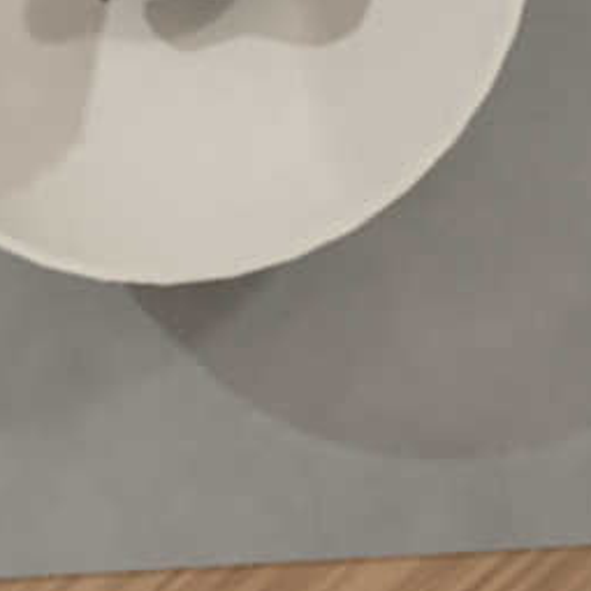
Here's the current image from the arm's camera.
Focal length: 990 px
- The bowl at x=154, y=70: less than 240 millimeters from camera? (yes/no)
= No.
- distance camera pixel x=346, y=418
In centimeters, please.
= 29.4
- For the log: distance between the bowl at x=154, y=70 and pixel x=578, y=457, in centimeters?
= 17.2
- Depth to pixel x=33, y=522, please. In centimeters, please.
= 29.2
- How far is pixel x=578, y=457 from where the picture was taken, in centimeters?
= 29.0
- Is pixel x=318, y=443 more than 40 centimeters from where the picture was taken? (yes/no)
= No.
